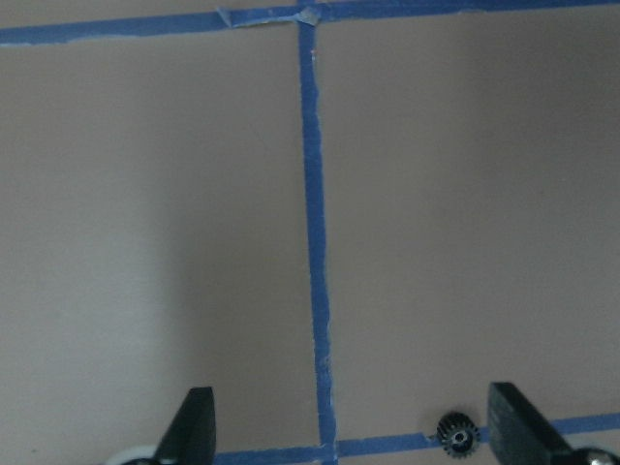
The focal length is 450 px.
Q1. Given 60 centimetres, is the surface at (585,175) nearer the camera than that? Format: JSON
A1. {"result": true}

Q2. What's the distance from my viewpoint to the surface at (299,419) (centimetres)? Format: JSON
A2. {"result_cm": 25.4}

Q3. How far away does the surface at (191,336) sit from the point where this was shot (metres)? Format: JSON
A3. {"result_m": 0.249}

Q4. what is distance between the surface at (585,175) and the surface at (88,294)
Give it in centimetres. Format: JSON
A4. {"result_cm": 28.1}

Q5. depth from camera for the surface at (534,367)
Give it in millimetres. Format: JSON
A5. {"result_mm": 256}

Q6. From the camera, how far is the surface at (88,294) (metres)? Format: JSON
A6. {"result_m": 0.245}

